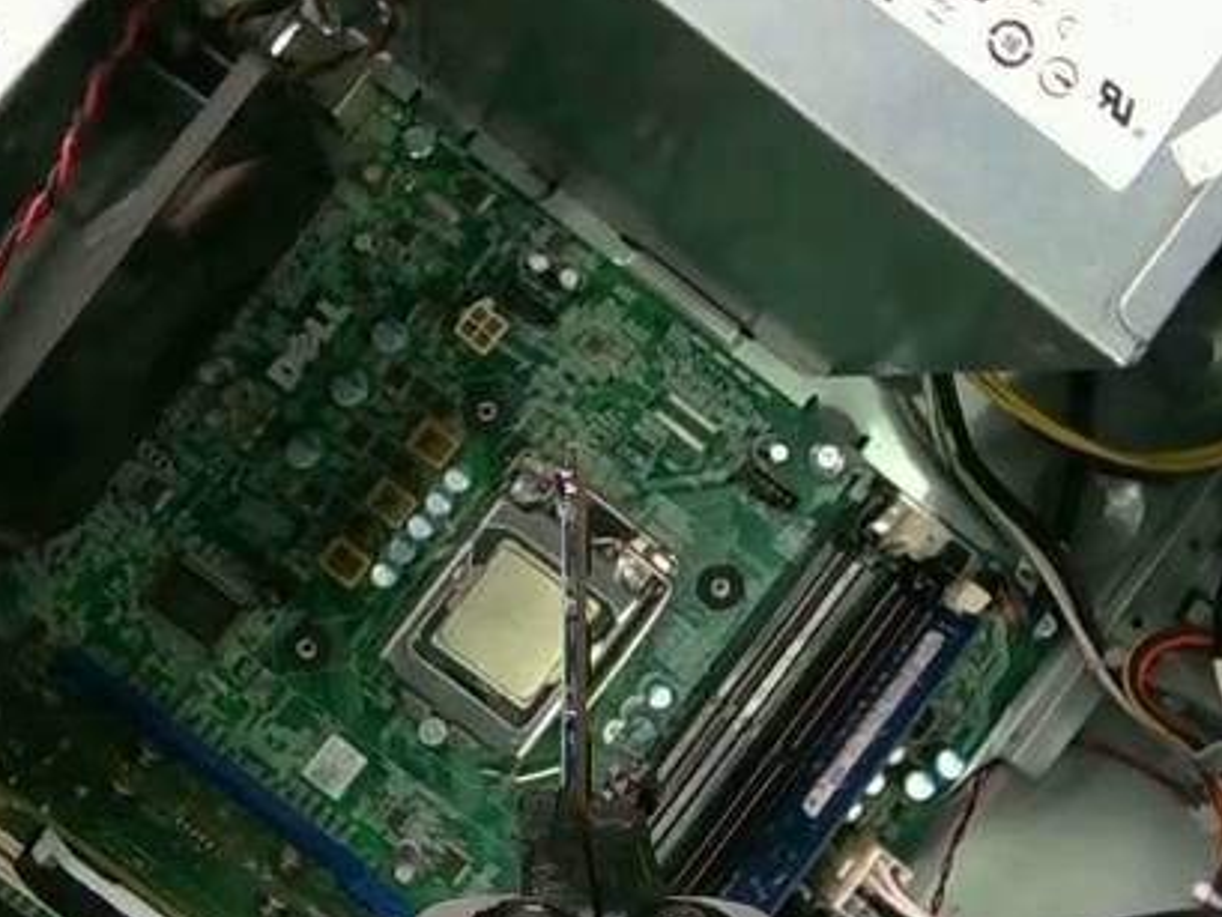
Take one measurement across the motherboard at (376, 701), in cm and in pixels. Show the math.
True span ≈ 18.4 cm
Edges: (155, 904), (749, 362)
Span in the image = √((749 − 155)² + (904 − 362)²) = 804 px
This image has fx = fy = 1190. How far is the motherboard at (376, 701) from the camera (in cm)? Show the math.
Distance from the camera = focal length × true span / span in the image = 1190 × 18.4 / 804 = 27.2 cm
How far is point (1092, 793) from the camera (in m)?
0.322
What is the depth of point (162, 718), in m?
0.292
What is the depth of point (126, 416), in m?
0.225
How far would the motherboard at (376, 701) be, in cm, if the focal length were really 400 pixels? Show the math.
Distance from the camera = focal length × true span / span in the image = 400 × 18.4 / 804 = 9.2 cm
